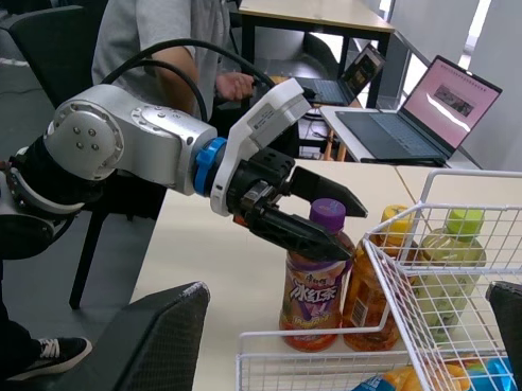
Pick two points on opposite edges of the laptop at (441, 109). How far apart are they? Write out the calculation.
True span ~ 35.3 cm
Endpoints: (369, 150), (489, 82)
Span in pixels = sqrt((489 - 369)**2 + (150 - 82)**2) = 138 px
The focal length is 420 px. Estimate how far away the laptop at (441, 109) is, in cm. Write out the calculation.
Distance = focal length * true span / span in pixels = 420 * 35.3 / 138 = 107.4 cm
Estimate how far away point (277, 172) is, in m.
0.316
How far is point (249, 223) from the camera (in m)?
0.316
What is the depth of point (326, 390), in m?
0.368
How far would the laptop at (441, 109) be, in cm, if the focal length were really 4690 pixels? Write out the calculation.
Distance = focal length * true span / span in pixels = 4690 * 35.3 / 138 = 1199.7 cm
